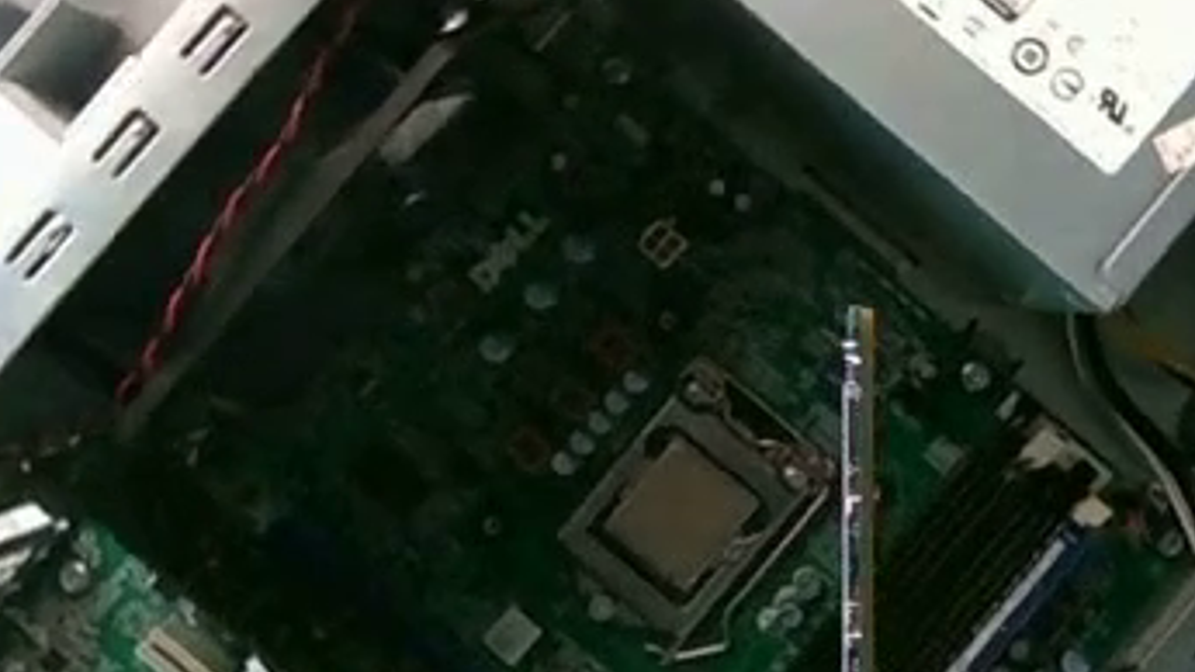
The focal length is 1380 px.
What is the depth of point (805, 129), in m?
0.35
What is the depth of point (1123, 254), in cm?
24.4
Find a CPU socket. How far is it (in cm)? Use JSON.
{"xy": [715, 490], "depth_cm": 37.6}
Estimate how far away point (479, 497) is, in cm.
37.9
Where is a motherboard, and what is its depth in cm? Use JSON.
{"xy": [452, 587], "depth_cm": 37.9}
